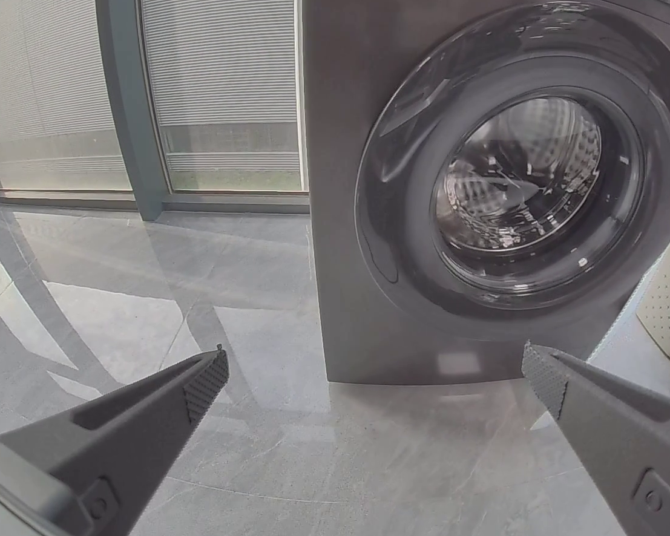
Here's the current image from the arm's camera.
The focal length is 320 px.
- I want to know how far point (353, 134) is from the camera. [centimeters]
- 32.3cm
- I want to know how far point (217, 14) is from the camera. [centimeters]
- 80.6cm
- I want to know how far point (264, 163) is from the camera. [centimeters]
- 116.6cm
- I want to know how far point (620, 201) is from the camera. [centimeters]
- 34.1cm
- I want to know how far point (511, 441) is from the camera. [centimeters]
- 55.4cm
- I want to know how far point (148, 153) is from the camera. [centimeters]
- 109.6cm
